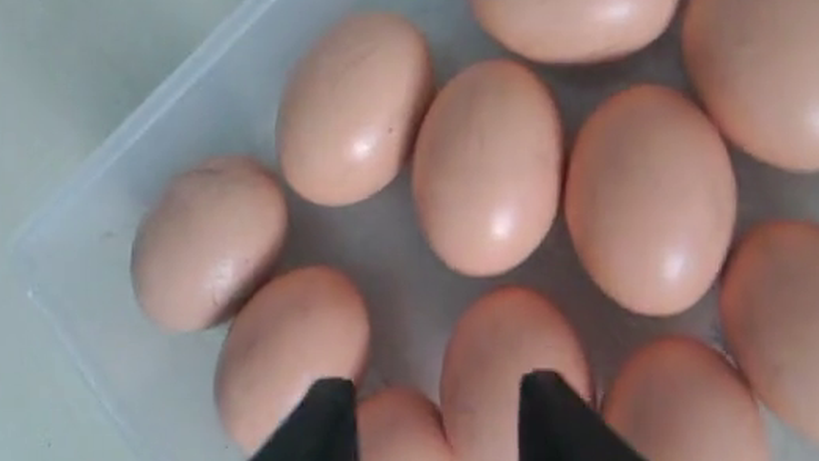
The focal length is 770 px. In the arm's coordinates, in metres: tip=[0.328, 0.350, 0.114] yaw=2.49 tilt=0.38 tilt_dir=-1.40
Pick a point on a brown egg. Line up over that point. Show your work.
Brown egg: pixel (651, 191)
Going straight down, the gripper lands at: (522, 309)
Gap right in the picture ≈ 0.032 m
Gap up in the picture ≈ 0.034 m
Picture right, in the arm's axes = (cos(yaw), sin(yaw)) = (cos(2.49), sin(2.49)) = (-0.795, 0.606)
Picture up, in the arm's axes = (-sin(yaw), cos(yaw)) = (-0.606, -0.795)
Move = gap right · picture right + gap up · picture up = 0.032 · (-0.795, 0.606) + 0.034 · (-0.606, -0.795) = (-0.046, -0.008) m
Target = tip + move = (0.328, 0.350) + (-0.046, -0.008) = (0.282, 0.342) m
Distance to move = √((-0.046)² + (-0.008)²) = 0.047 m
Lined up before moving (within 0.02 m)? 0.047 ≥ 0.02, so no
